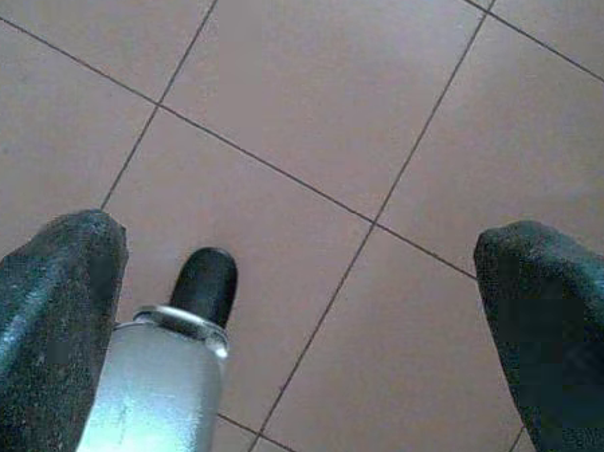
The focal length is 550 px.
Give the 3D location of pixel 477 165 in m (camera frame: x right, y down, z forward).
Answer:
(0.215, -0.075, 0.683)

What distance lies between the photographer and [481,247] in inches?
4.02

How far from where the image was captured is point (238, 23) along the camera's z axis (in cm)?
63.6

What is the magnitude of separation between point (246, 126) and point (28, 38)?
276mm

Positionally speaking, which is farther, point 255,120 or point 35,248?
point 255,120

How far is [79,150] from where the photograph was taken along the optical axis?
622 millimetres

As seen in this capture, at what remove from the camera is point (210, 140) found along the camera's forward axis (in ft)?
2.10

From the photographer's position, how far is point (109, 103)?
0.62 m

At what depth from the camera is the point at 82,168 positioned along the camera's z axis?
0.62 metres

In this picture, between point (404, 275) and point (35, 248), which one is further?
point (404, 275)

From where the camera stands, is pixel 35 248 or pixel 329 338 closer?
pixel 35 248

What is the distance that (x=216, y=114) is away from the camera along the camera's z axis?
63.9 cm

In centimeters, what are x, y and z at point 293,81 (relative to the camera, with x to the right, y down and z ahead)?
(-1.1, -17.4, 64.8)

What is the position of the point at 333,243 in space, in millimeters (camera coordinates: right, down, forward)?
(38, 21, 667)

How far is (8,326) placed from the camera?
0.196ft

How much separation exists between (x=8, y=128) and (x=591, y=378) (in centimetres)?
67.6

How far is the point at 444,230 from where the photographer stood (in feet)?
2.24

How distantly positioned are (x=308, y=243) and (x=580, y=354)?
593 millimetres

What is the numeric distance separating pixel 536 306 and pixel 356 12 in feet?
2.07

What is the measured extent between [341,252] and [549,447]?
590 mm

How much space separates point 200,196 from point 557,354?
59.0 cm
